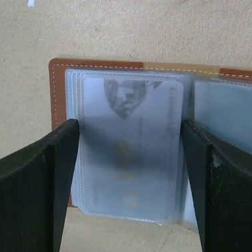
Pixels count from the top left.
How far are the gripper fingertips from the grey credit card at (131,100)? 0.6 in
